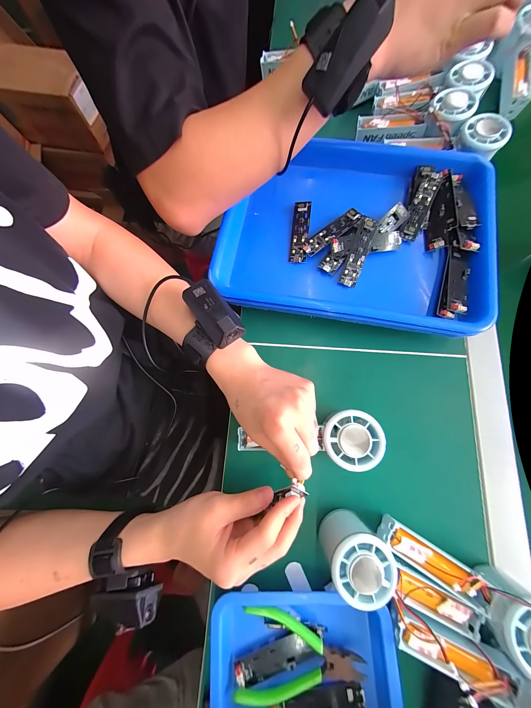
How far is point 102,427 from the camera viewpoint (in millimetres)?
297

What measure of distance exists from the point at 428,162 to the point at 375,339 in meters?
0.257

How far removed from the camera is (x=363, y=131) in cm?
36.6

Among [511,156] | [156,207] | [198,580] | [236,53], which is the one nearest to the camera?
[156,207]

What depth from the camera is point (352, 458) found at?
0.228 metres

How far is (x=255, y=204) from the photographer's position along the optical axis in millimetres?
332

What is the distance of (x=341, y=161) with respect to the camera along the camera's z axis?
334 millimetres

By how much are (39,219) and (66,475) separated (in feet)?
0.979

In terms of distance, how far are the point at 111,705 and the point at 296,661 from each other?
1.548 ft

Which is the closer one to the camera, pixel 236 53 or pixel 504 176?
pixel 236 53

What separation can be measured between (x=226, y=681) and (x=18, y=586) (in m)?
0.225

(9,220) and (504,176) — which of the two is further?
(504,176)

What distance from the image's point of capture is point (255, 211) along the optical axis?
0.334 m

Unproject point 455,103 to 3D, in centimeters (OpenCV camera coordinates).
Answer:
(26.4, -34.9, 32.5)

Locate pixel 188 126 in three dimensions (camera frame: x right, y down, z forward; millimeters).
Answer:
(-75, -221, 227)

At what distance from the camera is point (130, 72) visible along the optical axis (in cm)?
20.1

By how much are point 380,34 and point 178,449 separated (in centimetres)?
49.3

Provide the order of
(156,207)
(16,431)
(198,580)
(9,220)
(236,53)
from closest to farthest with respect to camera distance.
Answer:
(9,220), (16,431), (156,207), (236,53), (198,580)

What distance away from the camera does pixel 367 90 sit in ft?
1.285

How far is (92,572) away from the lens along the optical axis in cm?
22.9

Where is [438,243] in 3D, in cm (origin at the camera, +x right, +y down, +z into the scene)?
(22.0, -14.1, 29.7)

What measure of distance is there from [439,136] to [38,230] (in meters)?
0.507

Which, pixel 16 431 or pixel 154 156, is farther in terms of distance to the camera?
pixel 154 156
